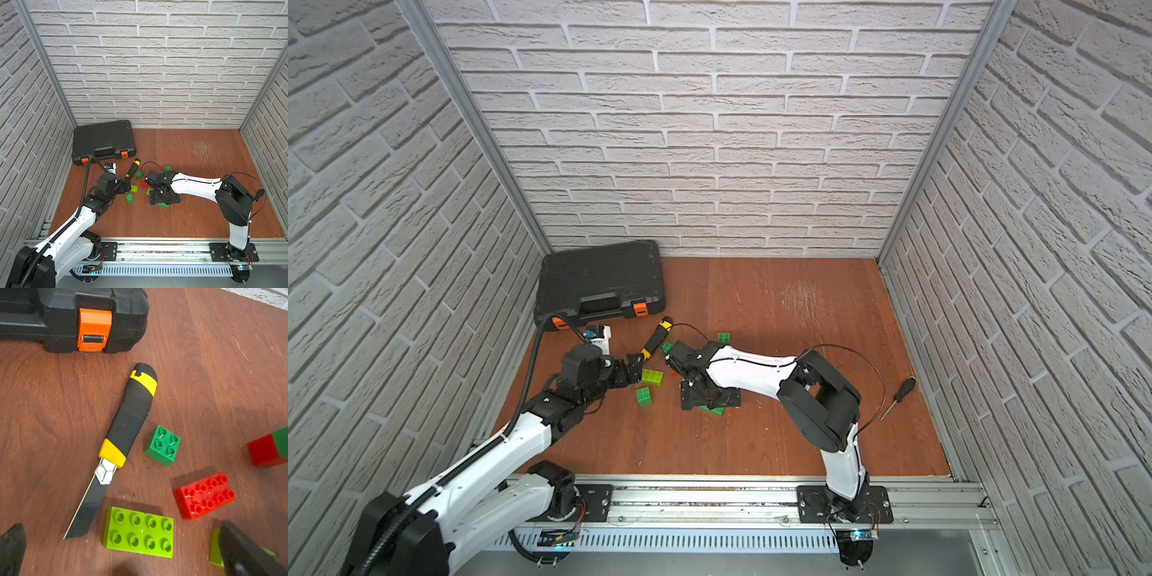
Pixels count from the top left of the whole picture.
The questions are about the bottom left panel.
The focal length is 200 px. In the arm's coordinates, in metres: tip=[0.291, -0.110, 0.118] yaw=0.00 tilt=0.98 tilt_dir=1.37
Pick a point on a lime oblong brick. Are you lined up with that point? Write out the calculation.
Lime oblong brick: at (138, 531)
Going straight down, the gripper lands at: (92, 528)
Gap right in the picture ≈ 0.040 m
Gap up in the picture ≈ -0.003 m
Picture right, in the arm's axes = (cos(yaw), sin(yaw)) = (cos(0.00), sin(0.00)) = (1.000, 0.000)
Picture up, in the arm's axes = (-sin(yaw), cos(yaw)) = (0.000, 1.000)
Move = gap right × picture right + gap up × picture up = 0.040 × (1.000, 0.000) + (-0.003) × (0.000, 1.000) = (0.040, -0.003) m
New position = tip + move = (0.291, -0.110) + (0.040, -0.003) = (0.331, -0.113) m
Length of the move = √(0.040² + (-0.003)²) = 0.040 m
Lined up (within 0.02 m)? 0.040 ≥ 0.02, so no
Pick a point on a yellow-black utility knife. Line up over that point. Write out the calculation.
Yellow-black utility knife: at (125, 430)
Going straight down, the gripper lands at: (92, 528)
Gap right in the picture ≈ 0.029 m
Gap up in the picture ≈ 0.091 m
Picture right, in the arm's axes = (cos(yaw), sin(yaw)) = (cos(0.00), sin(0.00)) = (1.000, 0.000)
Picture up, in the arm's axes = (-sin(yaw), cos(yaw)) = (0.000, 1.000)
Move = gap right × picture right + gap up × picture up = 0.029 × (1.000, 0.000) + 0.091 × (0.000, 1.000) = (0.029, 0.091) m
New position = tip + move = (0.291, -0.110) + (0.029, 0.091) = (0.320, -0.019) m
Length of the move = √(0.029² + 0.091²) = 0.096 m
Lined up to begin with (within 0.02 m)? 0.096 ≥ 0.02, so no
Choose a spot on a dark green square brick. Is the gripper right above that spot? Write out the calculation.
Dark green square brick: at (163, 445)
Going straight down, the gripper lands at: (92, 528)
Gap right in the picture ≈ 0.071 m
Gap up in the picture ≈ 0.076 m
Picture right, in the arm's axes = (cos(yaw), sin(yaw)) = (cos(0.00), sin(0.00)) = (1.000, 0.000)
Picture up, in the arm's axes = (-sin(yaw), cos(yaw)) = (0.000, 1.000)
Move = gap right × picture right + gap up × picture up = 0.071 × (1.000, 0.000) + 0.076 × (0.000, 1.000) = (0.071, 0.076) m
New position = tip + move = (0.291, -0.110) + (0.071, 0.076) = (0.362, -0.034) m
Length of the move = √(0.071² + 0.076²) = 0.104 m
Lined up (within 0.02 m)? 0.104 ≥ 0.02, so no
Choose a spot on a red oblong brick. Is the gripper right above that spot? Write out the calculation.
Red oblong brick: at (204, 495)
Going straight down, the gripper lands at: (92, 528)
Gap right in the picture ≈ 0.118 m
Gap up in the picture ≈ 0.028 m
Picture right, in the arm's axes = (cos(yaw), sin(yaw)) = (cos(0.00), sin(0.00)) = (1.000, 0.000)
Picture up, in the arm's axes = (-sin(yaw), cos(yaw)) = (0.000, 1.000)
Move = gap right × picture right + gap up × picture up = 0.118 × (1.000, 0.000) + 0.028 × (0.000, 1.000) = (0.118, 0.028) m
New position = tip + move = (0.291, -0.110) + (0.118, 0.028) = (0.409, -0.082) m
Length of the move = √(0.118² + 0.028²) = 0.121 m
Lined up (within 0.02 m)? 0.121 ≥ 0.02, so no
